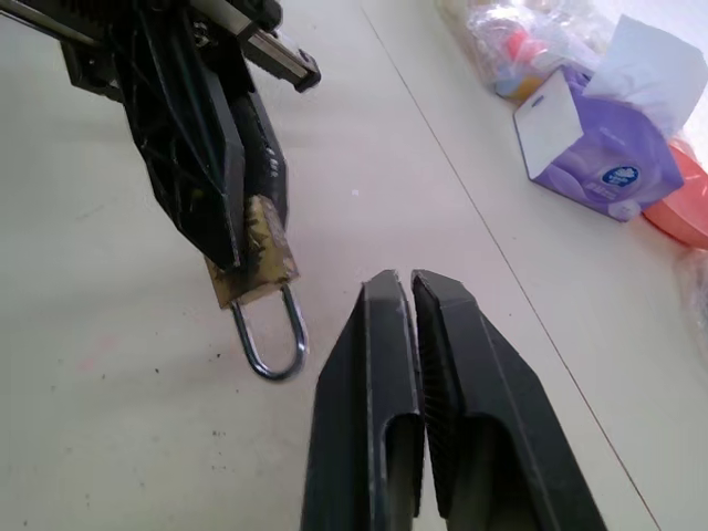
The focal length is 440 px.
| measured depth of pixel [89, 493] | 5.6 in |
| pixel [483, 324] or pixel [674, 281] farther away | Pixel [674, 281] |
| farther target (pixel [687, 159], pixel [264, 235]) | Pixel [687, 159] |
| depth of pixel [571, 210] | 14.9 in |
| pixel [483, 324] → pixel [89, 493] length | 5.6 in |
